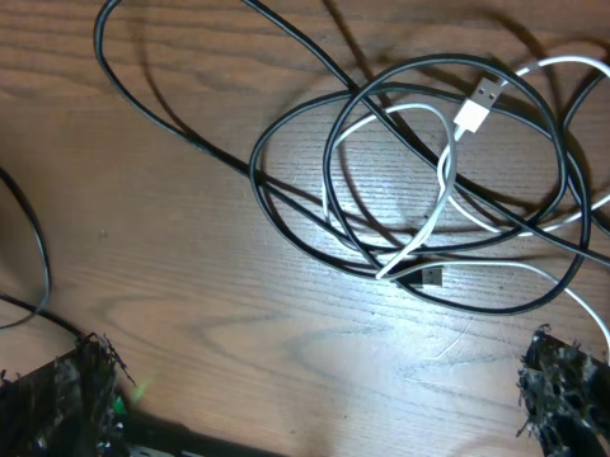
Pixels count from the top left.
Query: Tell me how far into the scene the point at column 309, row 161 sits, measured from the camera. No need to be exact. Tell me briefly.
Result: The camera is 11 inches from the point at column 309, row 161.
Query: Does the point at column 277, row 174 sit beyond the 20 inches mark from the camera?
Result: No.
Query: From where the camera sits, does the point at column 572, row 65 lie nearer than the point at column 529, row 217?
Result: Yes.
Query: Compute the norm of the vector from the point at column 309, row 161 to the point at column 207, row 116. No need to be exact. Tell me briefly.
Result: Around 3 inches, point to point.
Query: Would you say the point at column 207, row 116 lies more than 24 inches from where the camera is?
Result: No.
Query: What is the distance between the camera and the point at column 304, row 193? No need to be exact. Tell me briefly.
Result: Looks like 11 inches.
